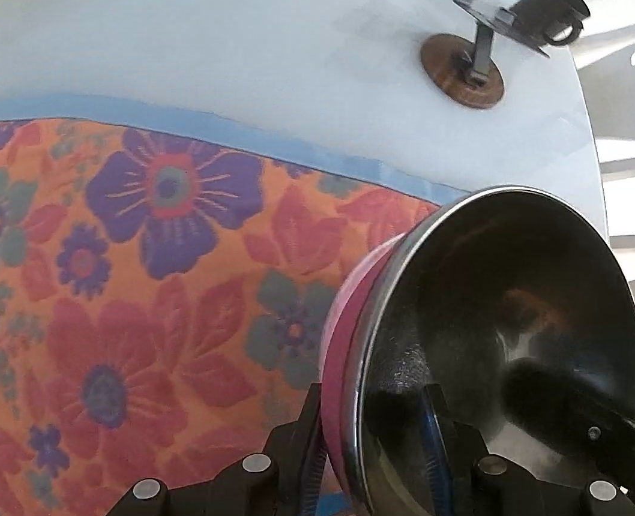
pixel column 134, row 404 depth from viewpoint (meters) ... 0.181
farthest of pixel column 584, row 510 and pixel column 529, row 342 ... pixel column 529, row 342
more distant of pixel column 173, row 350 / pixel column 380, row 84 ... pixel column 380, row 84
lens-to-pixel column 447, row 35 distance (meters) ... 0.299
